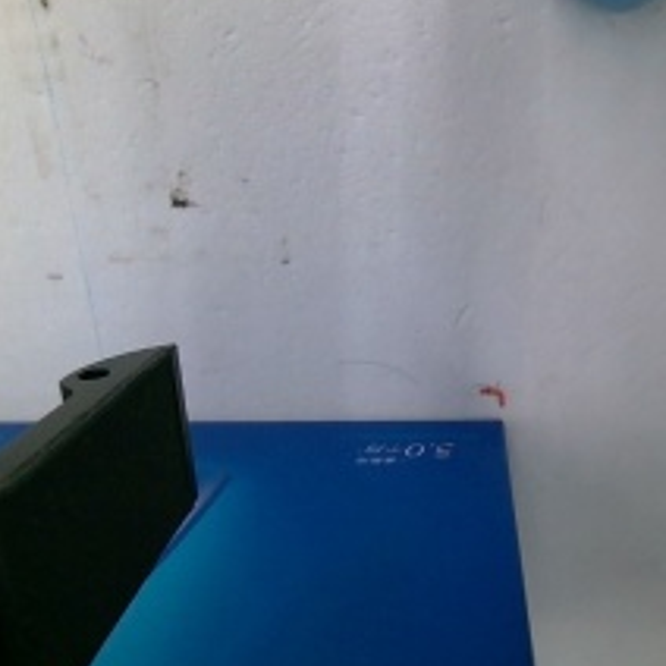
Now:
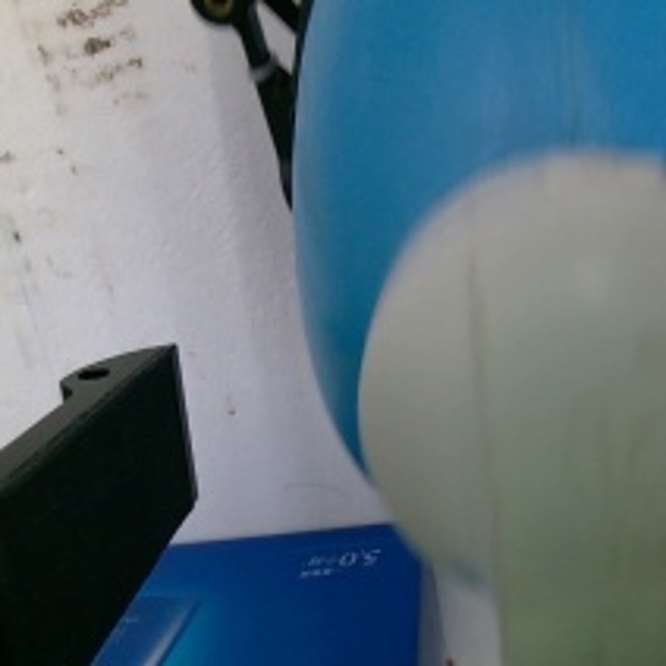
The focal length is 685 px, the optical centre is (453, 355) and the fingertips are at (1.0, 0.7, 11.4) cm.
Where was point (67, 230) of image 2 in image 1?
[109, 0]
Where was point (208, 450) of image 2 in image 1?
[252, 306]
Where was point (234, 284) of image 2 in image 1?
[309, 93]
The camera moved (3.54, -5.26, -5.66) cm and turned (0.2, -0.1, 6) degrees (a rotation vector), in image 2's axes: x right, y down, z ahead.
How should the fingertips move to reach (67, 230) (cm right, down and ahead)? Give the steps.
Same point in image 1: (109, 0)
Lens distortion: small
Corrected for the turn = (109, 0) rotated by (-0.2, 0.1, -6) degrees = (76, 41)
Parallax in y = 41 - 230 = -189 px
Pixels from centre = 41 - 355 = -314 px
Depth = (focal length × move down - pixels from centre × move ahead) / parallax = (685 × (-5.26) - (-314) × (-5.66)) / (-189) = (-3603.1 - 1777.24) / (-189) = -5380.34 / (-189) = 28.5 cm
Right of the camera = (x - centre x) × depth / focal length = (67 - 453) × 28.5 / 685 = -16.1 cm
Down from the camera = (y - centre y) × depth / focal length = (230 - 355) × 28.5 / 685 = -5.2 cm
Offset = (right, down, depth) - fingertips = (-16.1, -5.2, 28.5) - (1.0, 0.7, 11.4) = (-17.1, -5.9, 17.1) cm
If I closed now, would that point be between the fingertips? no
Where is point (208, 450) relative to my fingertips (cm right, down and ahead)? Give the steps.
Same point in image 1: (252, 306)
Lens distortion: small
Corrected for the turn = (252, 306) rotated by (-0.2, 0.1, -6) degrees = (249, 330)
Parallax in y = 330 - 450 = -120 px
Pixels from centre = 330 - 355 = -25 px
Depth = (focal length × move down - pixels from centre × move ahead) / parallax = (685 × (-5.26) - (-25) × (-5.66)) / (-120) = (-3603.1 - 141.5) / (-120) = -3744.6 / (-120) = 31.2 cm
Right of the camera = (x - centre x) × depth / focal length = (208 - 453) × 31.2 / 685 = -11.2 cm
Down from the camera = (y - centre y) × depth / focal length = (450 - 355) × 31.2 / 685 = 4.3 cm
Offset = (right, down, depth) - fingertips = (-11.2, 4.3, 31.2) - (1.0, 0.7, 11.4) = (-12.2, 3.6, 19.8) cm
If I closed now, would that point be between the fingertips? no
